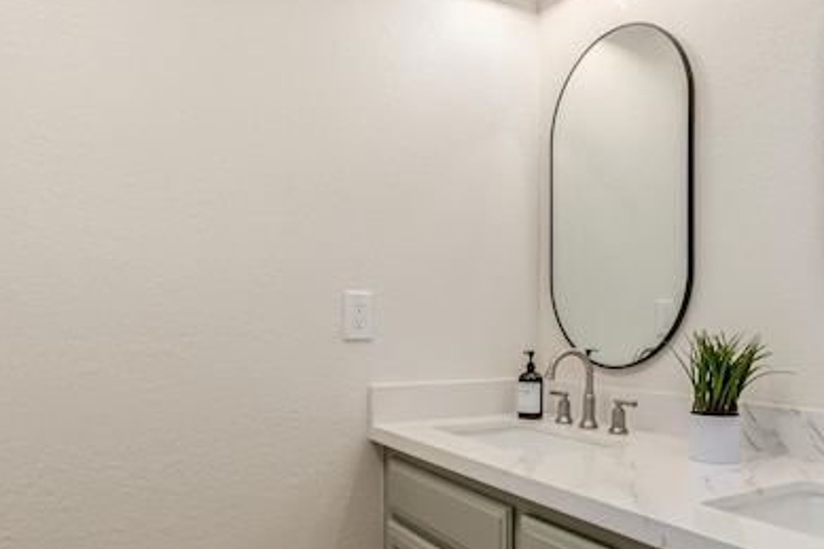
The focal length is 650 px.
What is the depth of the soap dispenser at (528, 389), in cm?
185.7
